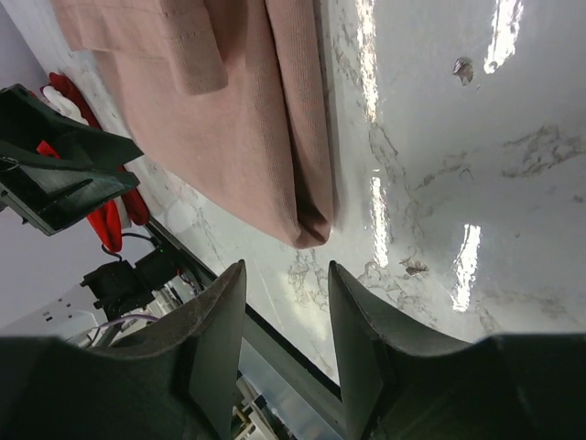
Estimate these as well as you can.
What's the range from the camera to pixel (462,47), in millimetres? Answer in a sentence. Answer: Pixel (462,47) sits 88 mm from the camera.
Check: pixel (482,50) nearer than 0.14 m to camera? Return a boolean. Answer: True
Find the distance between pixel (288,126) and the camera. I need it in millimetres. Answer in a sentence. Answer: From the viewpoint of this photo, pixel (288,126) is 143 mm away.
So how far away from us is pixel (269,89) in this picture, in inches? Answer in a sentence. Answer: The distance from the camera to pixel (269,89) is 5.1 in.
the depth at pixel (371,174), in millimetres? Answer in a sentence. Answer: From the viewpoint of this photo, pixel (371,174) is 139 mm away.
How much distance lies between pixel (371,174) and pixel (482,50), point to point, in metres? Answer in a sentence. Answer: The direct distance between pixel (371,174) and pixel (482,50) works out to 0.061 m.
